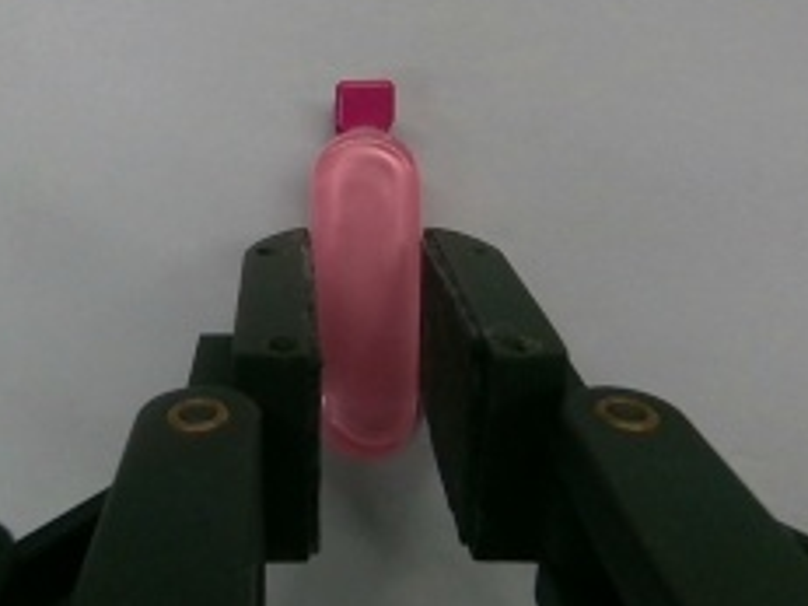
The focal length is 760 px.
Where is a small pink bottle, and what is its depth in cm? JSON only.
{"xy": [365, 176], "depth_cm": 9.1}
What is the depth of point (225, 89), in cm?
11.7
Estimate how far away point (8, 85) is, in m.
0.12
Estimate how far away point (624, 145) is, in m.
0.11
